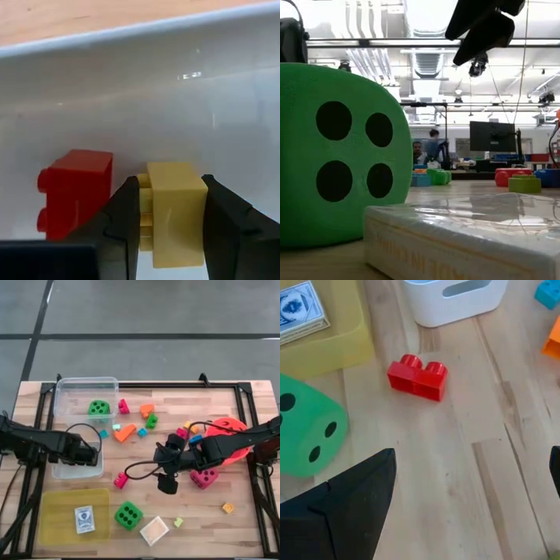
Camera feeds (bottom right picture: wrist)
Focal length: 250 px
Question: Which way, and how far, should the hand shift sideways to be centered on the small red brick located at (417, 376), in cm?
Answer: Close to 5.2 centimetres left.

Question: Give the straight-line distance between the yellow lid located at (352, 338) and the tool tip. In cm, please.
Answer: Approximately 22.2 centimetres.

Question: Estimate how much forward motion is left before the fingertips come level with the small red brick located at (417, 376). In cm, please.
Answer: Close to 18.1 centimetres.

